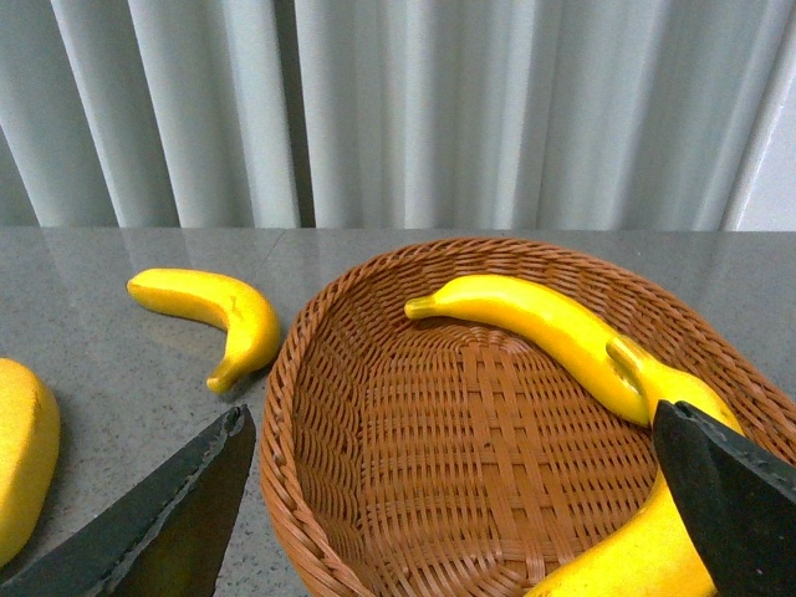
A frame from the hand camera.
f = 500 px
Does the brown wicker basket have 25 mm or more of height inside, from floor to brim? Yes.
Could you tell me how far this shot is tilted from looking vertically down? Around 61°.
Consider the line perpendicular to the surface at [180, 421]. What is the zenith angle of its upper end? Around 0°.
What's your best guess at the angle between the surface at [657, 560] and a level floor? Around 12°.
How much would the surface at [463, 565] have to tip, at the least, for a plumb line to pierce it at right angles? Around 5°.
